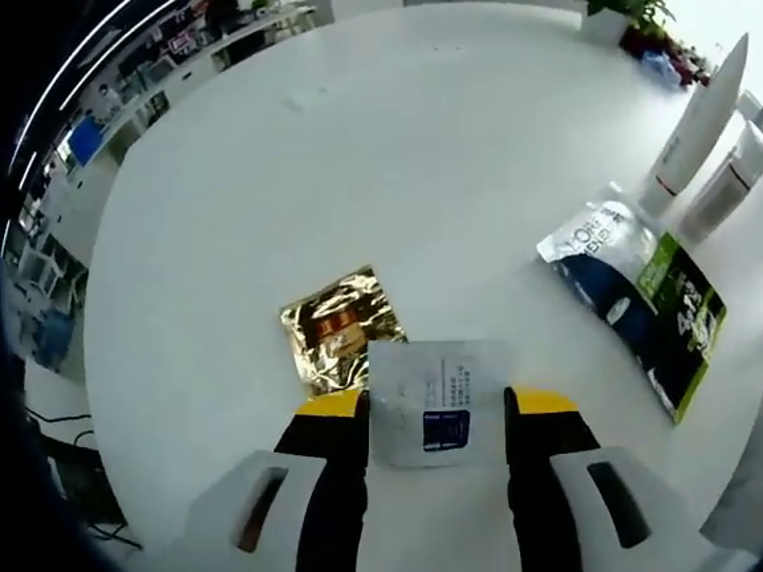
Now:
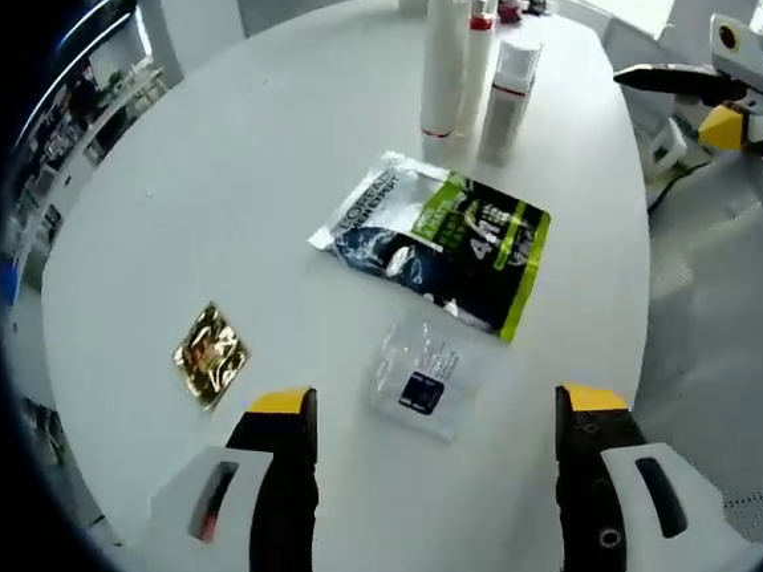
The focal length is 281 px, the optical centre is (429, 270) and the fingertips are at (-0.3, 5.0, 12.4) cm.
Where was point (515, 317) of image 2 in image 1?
[686, 402]
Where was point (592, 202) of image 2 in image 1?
[747, 308]
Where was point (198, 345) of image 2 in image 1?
[332, 316]
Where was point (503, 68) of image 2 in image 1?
[743, 156]
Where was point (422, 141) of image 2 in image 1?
[647, 187]
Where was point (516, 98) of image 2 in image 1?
[743, 190]
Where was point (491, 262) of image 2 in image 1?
[687, 341]
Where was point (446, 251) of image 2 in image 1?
[659, 316]
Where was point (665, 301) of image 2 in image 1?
[762, 422]
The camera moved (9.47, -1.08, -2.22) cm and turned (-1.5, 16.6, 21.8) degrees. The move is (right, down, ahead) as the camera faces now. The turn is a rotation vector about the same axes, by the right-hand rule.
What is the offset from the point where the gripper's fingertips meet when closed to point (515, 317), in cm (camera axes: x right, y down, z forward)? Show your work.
Same point in image 1: (686, 402)
Lens distortion: too large to triangulate
Estimated depth ≈ 18.2 cm
Right of the camera ≈ 5.8 cm
Down from the camera ≈ 3.2 cm
Offset = (right, down, depth) - fingertips = (5.8, 3.2, 18.2) - (-0.3, 5.0, 12.4) = (6.1, -1.8, 5.8) cm
Between the fingers? no
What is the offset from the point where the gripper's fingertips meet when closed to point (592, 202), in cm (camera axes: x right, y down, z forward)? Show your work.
Same point in image 1: (747, 308)
Lens distortion: too large to triangulate
Estimated depth ≈ 23.8 cm
Right of the camera ≈ 16.1 cm
Down from the camera ≈ -6.8 cm
Offset = (right, down, depth) - fingertips = (16.1, -6.8, 23.8) - (-0.3, 5.0, 12.4) = (16.4, -11.8, 11.4) cm
Between the fingers? no
